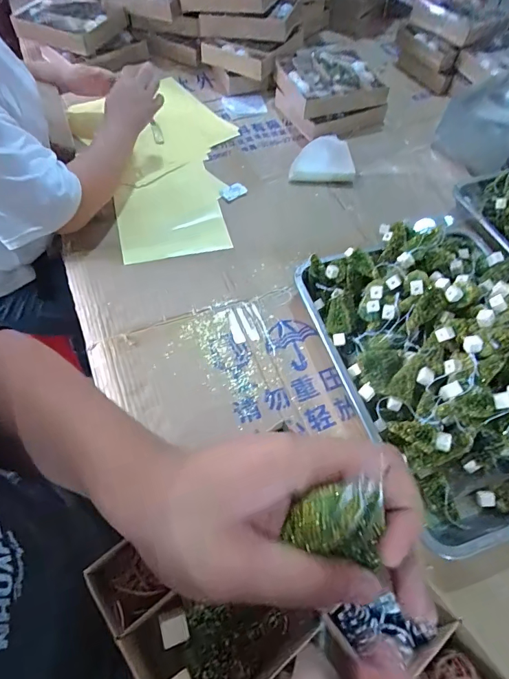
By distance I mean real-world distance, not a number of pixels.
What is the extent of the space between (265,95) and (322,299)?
1.928 ft

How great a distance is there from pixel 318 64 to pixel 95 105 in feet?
1.642

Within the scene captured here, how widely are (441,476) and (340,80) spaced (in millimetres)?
809

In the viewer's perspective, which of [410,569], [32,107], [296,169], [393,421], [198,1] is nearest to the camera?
[410,569]

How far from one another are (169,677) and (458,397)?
0.386 meters

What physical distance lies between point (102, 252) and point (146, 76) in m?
0.315

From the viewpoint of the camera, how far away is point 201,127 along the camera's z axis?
89.3cm

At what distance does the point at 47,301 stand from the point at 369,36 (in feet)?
3.889

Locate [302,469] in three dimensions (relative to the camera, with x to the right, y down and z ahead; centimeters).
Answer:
(2.0, 5.6, 17.4)

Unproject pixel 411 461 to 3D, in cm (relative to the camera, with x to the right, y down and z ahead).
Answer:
(19.3, 14.9, 50.1)

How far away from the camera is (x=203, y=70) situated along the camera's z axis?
974 millimetres

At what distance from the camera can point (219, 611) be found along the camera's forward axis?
253mm

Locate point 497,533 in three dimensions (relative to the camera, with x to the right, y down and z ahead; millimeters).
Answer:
(273, 217, 458)

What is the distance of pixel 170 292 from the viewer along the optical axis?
681 mm

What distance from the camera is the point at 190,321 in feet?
2.077

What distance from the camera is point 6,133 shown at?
0.546 m

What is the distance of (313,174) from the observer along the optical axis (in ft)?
2.629

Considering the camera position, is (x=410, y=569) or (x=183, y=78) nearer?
(x=410, y=569)

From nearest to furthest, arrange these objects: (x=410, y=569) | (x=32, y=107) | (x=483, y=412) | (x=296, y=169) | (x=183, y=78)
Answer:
(x=410, y=569) → (x=483, y=412) → (x=32, y=107) → (x=296, y=169) → (x=183, y=78)

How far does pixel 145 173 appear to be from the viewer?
81.0 centimetres

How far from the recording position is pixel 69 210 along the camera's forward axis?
640mm

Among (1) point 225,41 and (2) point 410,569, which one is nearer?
(2) point 410,569

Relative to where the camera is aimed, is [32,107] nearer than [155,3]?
Yes
